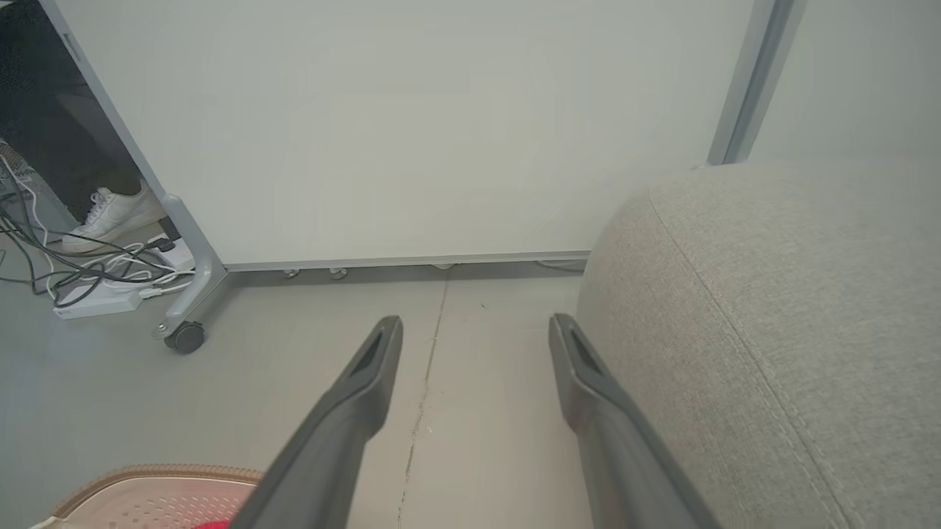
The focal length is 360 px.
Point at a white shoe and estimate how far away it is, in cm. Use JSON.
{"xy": [111, 214], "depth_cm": 99.0}
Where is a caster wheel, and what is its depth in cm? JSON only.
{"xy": [184, 339], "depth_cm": 62.6}
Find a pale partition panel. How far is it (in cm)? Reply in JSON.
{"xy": [404, 133], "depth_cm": 55.2}
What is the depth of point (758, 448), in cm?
15.0
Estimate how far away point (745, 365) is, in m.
0.171
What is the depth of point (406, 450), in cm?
46.4
